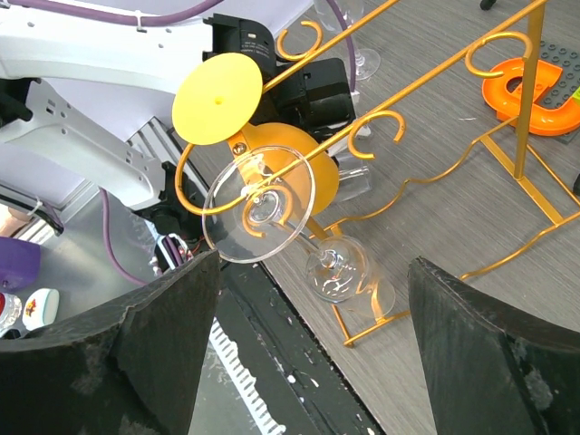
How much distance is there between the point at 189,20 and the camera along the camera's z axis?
1.201 feet

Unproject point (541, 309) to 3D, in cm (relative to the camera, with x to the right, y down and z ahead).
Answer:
(29.4, 10.8, 43.5)

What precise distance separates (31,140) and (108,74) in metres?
0.133

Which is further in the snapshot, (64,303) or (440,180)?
(64,303)

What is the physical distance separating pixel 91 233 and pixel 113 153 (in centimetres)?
37.8

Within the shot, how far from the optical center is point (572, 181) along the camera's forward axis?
47.0 centimetres

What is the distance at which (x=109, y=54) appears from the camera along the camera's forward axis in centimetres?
33.9

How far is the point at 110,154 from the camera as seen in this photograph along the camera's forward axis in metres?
0.484

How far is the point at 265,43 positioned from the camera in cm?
36.9

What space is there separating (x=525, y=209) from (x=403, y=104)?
9.80 inches

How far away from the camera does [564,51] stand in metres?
0.530

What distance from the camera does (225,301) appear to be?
61.3cm

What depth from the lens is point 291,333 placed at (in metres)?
0.552

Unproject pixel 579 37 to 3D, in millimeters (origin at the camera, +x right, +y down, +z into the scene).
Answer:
(420, -262, 535)

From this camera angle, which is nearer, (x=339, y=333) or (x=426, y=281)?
(x=426, y=281)

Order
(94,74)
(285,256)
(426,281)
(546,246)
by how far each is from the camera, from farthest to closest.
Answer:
(285,256) > (546,246) > (94,74) > (426,281)

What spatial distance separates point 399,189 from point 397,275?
0.129 meters
